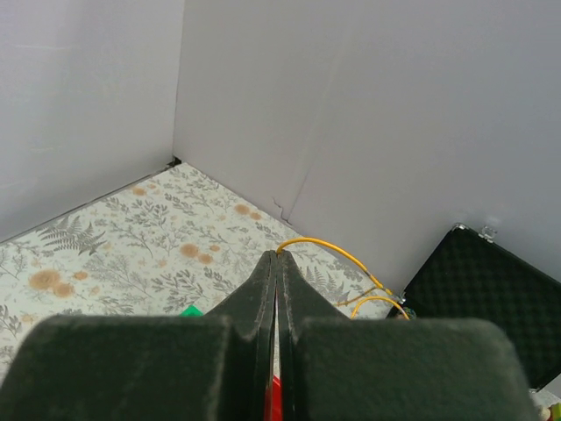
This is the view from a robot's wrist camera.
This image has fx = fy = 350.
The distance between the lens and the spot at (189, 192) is 89.5 centimeters.
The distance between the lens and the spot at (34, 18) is 53.8 centimeters.
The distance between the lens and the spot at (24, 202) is 68.7 centimeters.
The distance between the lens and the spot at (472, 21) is 55.1 centimeters.
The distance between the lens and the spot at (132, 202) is 81.2 centimeters.
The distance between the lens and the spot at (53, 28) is 56.7 centimeters.
